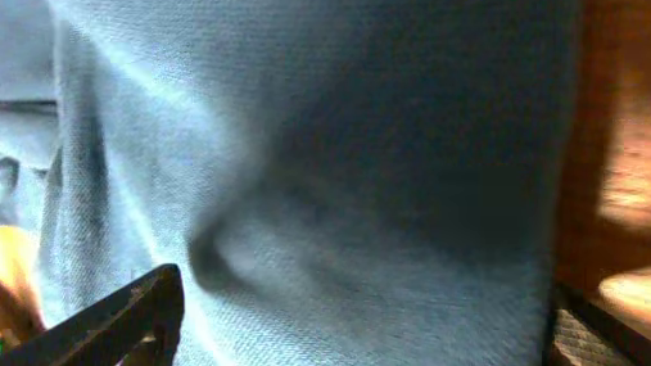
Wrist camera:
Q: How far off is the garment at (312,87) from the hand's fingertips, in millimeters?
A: Around 49 millimeters
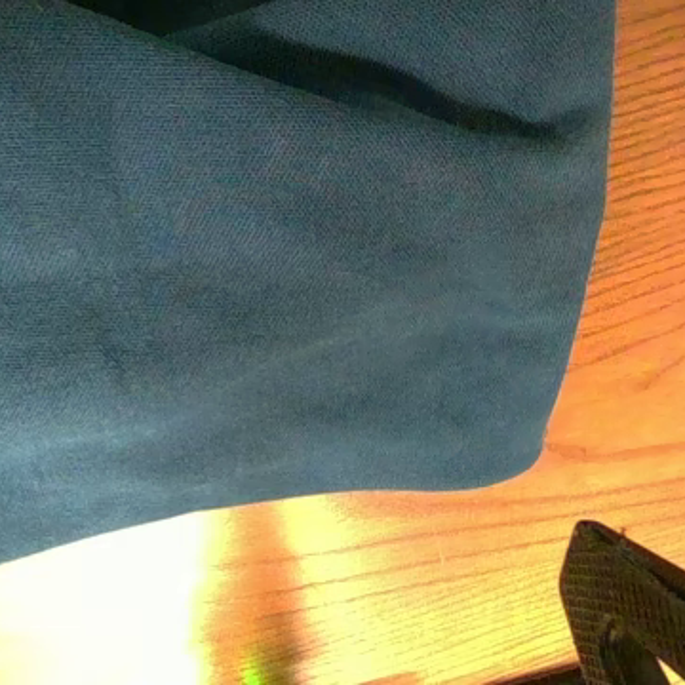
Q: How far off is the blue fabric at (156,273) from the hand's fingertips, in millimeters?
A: Around 99 millimeters
